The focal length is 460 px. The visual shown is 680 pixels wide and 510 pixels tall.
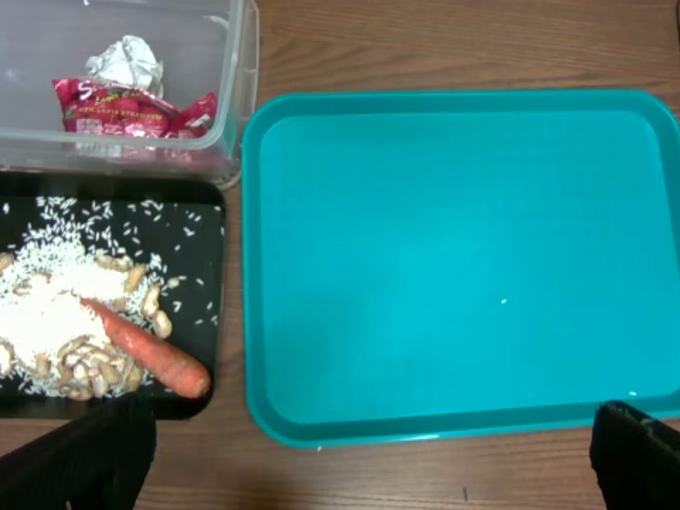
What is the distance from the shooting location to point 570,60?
17.33 inches

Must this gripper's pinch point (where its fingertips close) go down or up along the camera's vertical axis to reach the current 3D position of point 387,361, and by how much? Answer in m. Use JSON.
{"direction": "down", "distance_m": 0.058}

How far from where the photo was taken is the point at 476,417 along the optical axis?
0.381 m

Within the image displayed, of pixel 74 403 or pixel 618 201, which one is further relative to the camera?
pixel 618 201

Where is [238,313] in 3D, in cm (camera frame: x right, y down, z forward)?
(-8.6, 5.0, 40.1)

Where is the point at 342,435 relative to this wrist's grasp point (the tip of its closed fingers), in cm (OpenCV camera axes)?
(-0.4, 11.3, 27.9)

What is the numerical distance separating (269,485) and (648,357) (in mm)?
349

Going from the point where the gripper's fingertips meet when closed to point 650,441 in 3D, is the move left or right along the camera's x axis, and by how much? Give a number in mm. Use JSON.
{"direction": "right", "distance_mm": 45}

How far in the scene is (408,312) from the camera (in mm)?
399

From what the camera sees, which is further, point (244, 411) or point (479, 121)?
point (479, 121)

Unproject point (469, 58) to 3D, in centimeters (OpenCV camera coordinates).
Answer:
(12.7, -19.1, 44.0)

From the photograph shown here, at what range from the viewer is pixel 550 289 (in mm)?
402

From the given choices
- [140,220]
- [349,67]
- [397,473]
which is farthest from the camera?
[349,67]

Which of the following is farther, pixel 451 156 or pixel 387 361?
pixel 451 156

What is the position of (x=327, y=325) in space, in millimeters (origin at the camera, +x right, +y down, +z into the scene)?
(-10, 60, 397)

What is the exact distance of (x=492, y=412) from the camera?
38.5 centimetres

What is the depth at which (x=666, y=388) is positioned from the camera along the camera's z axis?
15.30 inches

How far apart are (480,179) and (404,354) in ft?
0.573

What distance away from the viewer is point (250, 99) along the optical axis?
41.9 cm

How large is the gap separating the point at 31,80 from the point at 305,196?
0.262 meters

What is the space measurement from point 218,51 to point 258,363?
284 mm

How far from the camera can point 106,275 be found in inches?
15.76

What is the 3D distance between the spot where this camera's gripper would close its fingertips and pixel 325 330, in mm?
303

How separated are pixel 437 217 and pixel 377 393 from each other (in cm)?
16.3

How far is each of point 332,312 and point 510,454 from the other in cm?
19.7

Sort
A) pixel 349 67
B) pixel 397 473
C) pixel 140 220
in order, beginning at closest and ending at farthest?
pixel 397 473
pixel 140 220
pixel 349 67

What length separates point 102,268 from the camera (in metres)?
0.401
